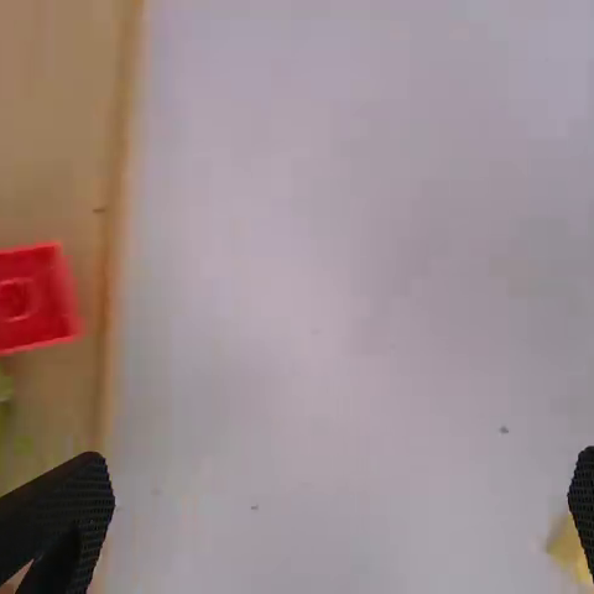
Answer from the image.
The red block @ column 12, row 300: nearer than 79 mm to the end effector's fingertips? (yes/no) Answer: no
